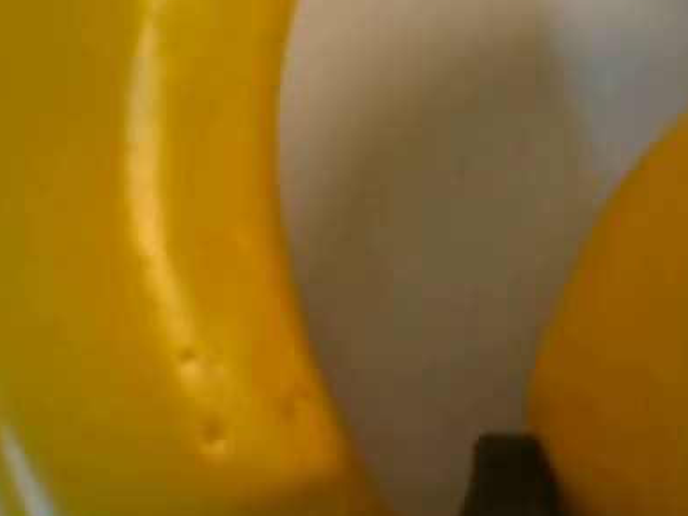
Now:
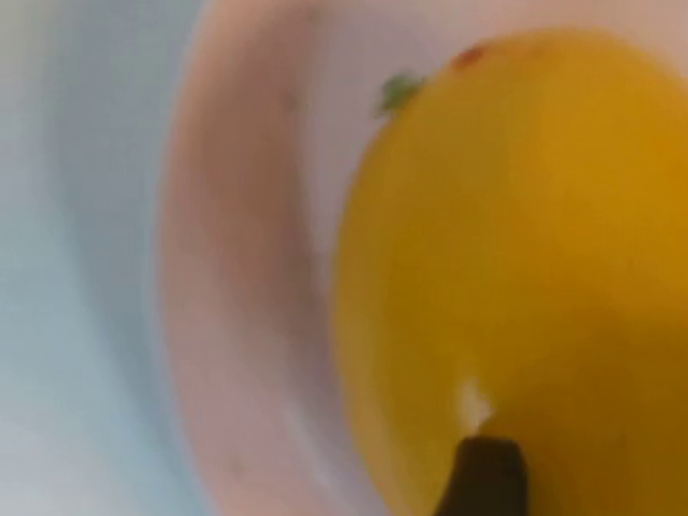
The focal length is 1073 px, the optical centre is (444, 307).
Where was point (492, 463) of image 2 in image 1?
on the gripper
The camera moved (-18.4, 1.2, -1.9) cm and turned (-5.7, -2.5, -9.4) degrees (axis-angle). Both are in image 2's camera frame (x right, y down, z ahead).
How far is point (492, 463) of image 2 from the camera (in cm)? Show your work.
In image 1: it moves with the camera, so can't triangulate
Estimated depth ≈ 10.8 cm
